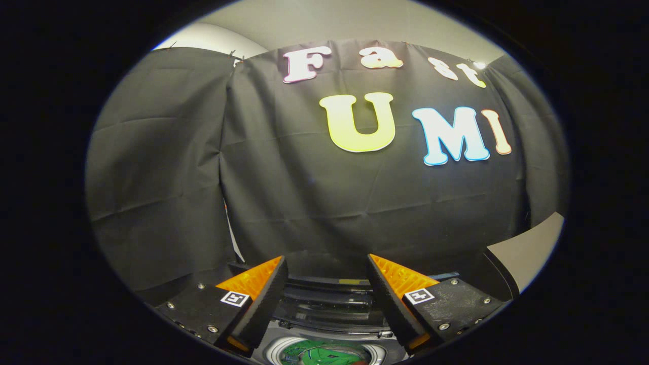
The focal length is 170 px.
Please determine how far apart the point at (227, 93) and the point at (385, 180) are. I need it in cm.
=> 92.7 centimeters.
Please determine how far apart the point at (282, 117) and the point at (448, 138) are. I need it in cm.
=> 74.2 centimeters.
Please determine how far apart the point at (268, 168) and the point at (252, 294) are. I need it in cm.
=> 60.7 centimeters.
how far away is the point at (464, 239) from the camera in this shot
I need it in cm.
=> 56.6 centimeters.
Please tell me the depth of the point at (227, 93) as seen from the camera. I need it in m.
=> 0.604 meters.
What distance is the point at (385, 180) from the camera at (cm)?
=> 63.7 centimeters.
